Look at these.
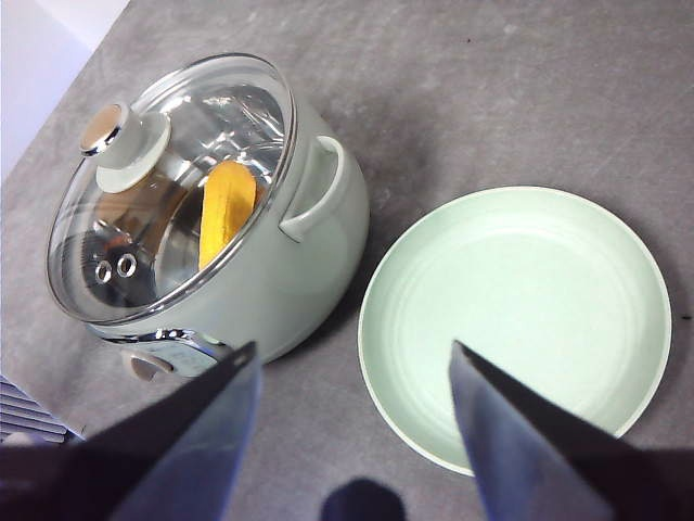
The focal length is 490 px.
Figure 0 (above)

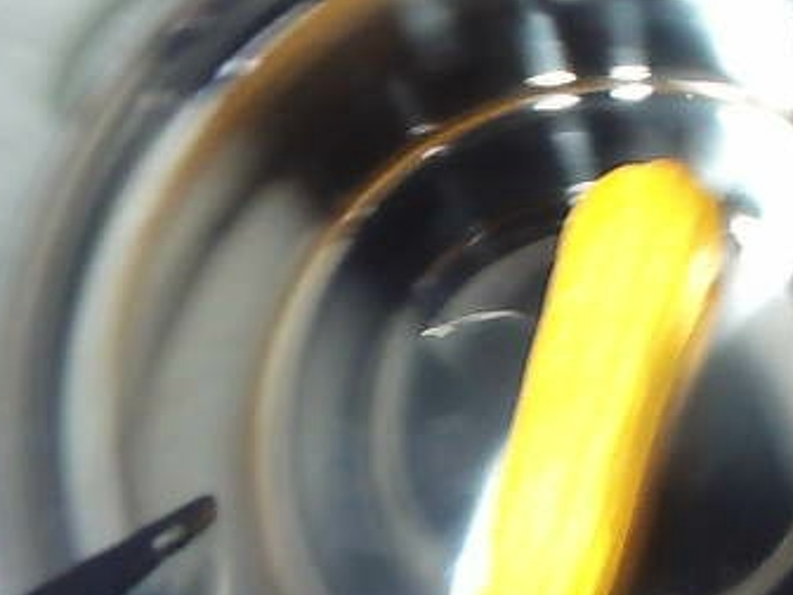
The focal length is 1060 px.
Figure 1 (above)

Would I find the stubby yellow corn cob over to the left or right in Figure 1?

Right

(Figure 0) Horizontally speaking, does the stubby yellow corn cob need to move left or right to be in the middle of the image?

Right

